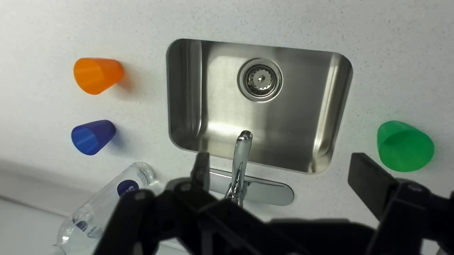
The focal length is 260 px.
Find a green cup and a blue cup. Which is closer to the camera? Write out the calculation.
Green cup: at (404, 146), depth ≈ 45.8 cm
Blue cup: at (93, 136), depth ≈ 60.9 cm
Compare the depths: 45.8 < 60.9
Closer to the camera: green cup
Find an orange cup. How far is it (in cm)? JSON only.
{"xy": [97, 75], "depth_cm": 54.3}
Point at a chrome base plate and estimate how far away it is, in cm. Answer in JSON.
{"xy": [270, 193], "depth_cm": 62.8}
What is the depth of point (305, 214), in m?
0.628
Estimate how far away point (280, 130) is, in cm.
72.2
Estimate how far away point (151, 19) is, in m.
0.544
